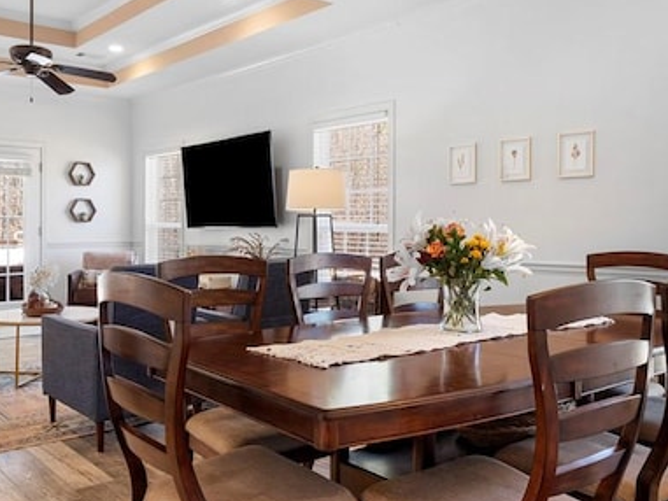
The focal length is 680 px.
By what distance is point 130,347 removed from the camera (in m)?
1.63

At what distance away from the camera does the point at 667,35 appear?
11.8 ft

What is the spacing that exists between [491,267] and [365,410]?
994 mm

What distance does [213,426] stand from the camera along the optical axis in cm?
222

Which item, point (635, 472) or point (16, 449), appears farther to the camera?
point (16, 449)

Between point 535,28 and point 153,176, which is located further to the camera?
point 153,176

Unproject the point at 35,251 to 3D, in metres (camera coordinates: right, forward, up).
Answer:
(-3.42, 7.61, -0.01)

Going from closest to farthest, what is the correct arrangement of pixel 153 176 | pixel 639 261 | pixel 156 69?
pixel 639 261 < pixel 156 69 < pixel 153 176

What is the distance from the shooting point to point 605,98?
385 cm

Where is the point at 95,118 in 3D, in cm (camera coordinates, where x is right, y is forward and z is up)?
(-287, 797, 159)

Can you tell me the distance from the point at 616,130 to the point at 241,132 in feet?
11.9

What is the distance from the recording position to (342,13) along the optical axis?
475cm

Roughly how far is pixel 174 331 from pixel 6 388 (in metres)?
3.71

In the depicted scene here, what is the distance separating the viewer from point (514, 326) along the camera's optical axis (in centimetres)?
250

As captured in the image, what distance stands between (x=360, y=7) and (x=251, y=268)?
2831mm

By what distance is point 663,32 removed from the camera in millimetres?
3607

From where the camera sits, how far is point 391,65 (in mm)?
5018

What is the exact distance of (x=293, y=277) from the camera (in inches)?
106

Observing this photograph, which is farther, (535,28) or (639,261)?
(535,28)

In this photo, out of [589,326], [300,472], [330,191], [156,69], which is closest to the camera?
[300,472]

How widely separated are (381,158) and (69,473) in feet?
10.6

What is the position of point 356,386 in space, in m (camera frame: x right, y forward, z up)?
(0.05, 1.61, -0.32)

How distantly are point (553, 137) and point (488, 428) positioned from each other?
2.20 meters
